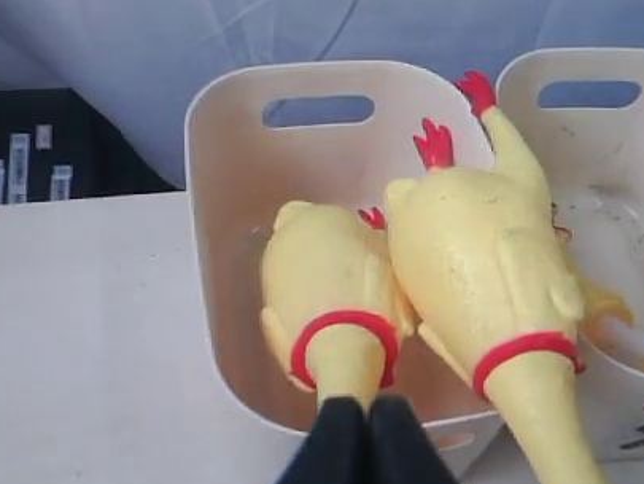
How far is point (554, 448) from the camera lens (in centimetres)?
31.5

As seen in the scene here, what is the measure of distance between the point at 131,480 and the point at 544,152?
367 mm

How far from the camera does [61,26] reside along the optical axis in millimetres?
679

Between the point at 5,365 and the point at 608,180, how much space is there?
1.511ft

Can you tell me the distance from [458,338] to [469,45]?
0.401 metres

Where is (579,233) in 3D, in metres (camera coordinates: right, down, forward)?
(0.203, -0.007, 0.608)

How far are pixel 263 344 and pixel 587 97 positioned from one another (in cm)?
30.3

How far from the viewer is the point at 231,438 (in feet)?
1.630

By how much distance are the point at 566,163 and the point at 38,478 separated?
0.429 meters

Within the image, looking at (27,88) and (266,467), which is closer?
(266,467)

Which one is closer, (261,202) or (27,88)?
(261,202)

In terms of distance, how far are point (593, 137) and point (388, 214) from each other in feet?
0.819

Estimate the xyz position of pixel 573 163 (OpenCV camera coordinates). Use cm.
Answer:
(19.6, -6.1, 60.2)

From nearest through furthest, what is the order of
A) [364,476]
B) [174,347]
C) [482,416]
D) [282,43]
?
[364,476]
[482,416]
[174,347]
[282,43]

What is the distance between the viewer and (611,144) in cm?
58.7

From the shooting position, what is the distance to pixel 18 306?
542 millimetres

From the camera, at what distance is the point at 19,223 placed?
0.580 m

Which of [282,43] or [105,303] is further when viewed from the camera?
[282,43]

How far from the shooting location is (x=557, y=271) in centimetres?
35.0

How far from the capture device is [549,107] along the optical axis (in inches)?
22.52

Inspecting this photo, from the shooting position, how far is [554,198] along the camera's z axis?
2.035 ft

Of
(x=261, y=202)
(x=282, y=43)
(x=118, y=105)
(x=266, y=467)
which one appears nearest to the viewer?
(x=266, y=467)

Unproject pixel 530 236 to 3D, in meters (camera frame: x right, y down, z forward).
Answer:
(0.096, -0.003, 0.357)
